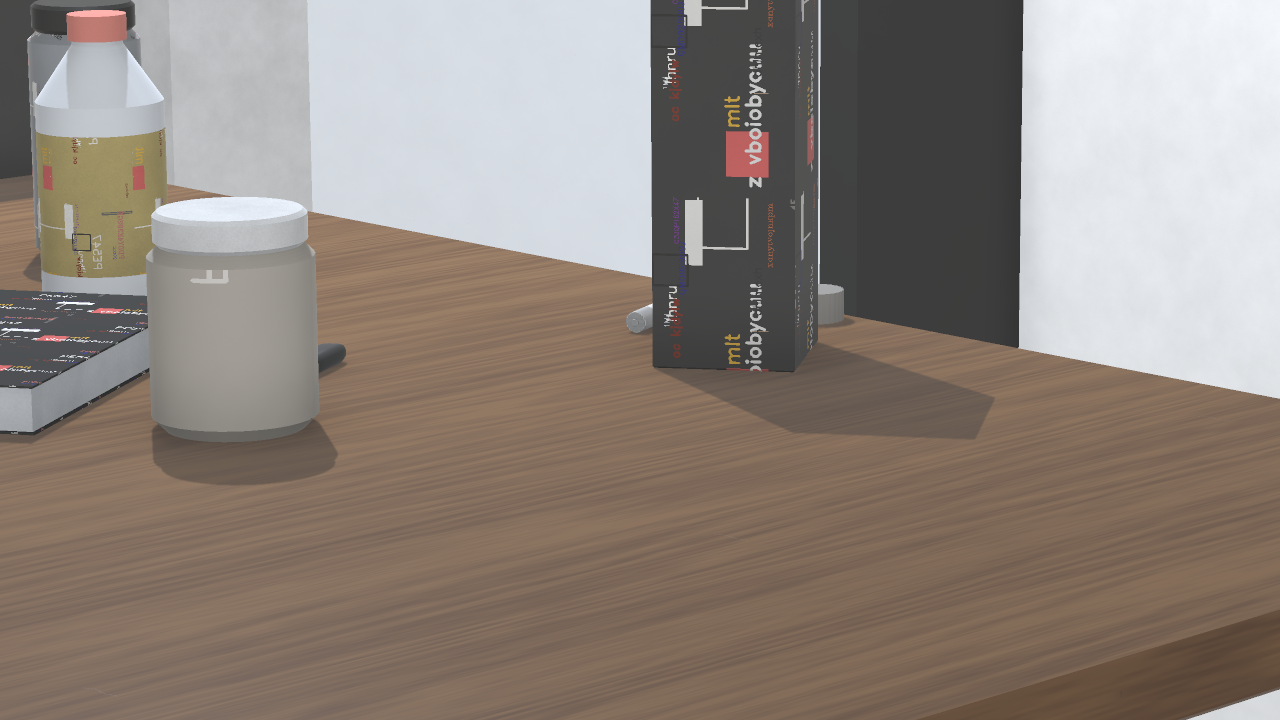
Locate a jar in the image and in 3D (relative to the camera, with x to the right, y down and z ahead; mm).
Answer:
[232,319], at (-173, -17, 1621)

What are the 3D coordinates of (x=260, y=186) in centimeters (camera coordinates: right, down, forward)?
(-41.2, -18.8, 415.0)

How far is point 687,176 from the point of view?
175.9 cm

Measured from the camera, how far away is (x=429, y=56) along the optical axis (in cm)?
554.6

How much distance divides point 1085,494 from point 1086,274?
1836mm

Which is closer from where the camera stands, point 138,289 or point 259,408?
point 259,408

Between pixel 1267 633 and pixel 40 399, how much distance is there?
57.5 cm

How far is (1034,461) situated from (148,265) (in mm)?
387

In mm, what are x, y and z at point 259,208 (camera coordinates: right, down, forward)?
(-164, -65, 1649)

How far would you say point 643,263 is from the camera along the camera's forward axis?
18.029 ft

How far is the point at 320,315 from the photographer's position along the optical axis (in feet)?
6.267

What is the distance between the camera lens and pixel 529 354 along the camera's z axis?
1.814m

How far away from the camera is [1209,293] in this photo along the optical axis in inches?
128.22

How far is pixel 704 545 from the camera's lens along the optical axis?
1463 mm

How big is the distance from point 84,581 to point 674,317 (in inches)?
17.02

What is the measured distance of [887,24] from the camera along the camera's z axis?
3.250 m

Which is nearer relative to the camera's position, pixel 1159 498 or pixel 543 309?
pixel 1159 498

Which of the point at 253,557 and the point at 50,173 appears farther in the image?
the point at 50,173
